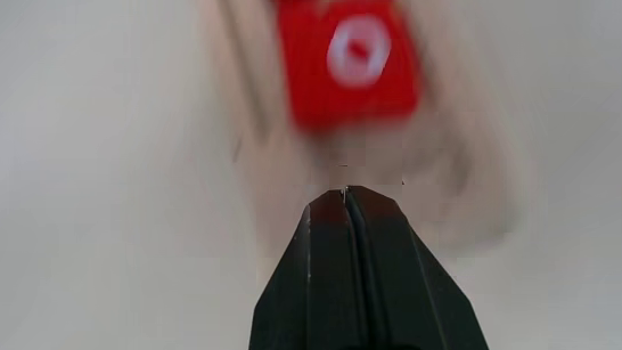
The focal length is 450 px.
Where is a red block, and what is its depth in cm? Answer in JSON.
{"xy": [350, 63], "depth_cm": 11.6}
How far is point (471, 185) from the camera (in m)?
0.110
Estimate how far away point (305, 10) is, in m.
0.120
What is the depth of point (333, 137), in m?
0.118
